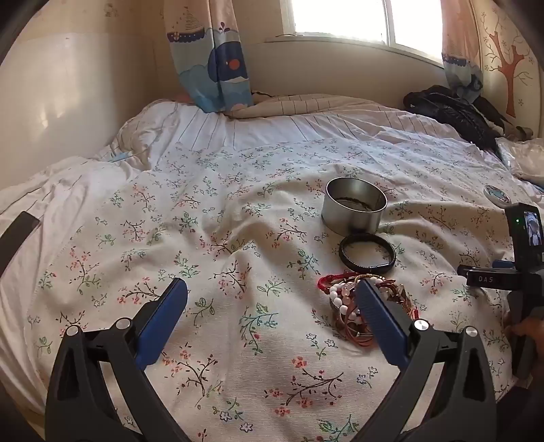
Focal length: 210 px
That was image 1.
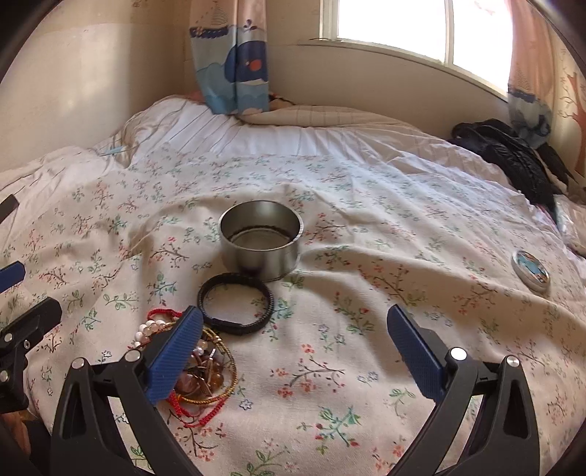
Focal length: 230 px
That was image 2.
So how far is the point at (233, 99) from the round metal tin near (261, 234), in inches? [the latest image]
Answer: about 32.8 in
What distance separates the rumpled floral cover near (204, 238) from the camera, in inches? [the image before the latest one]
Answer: about 12.8 in
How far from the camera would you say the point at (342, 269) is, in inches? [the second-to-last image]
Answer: about 9.7 in
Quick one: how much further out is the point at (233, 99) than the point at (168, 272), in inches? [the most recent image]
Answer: about 22.8 in
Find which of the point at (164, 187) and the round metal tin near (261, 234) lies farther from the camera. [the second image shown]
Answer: the point at (164, 187)
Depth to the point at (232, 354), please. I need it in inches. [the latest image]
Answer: about 6.8 in
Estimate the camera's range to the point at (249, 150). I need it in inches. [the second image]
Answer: about 24.5 in
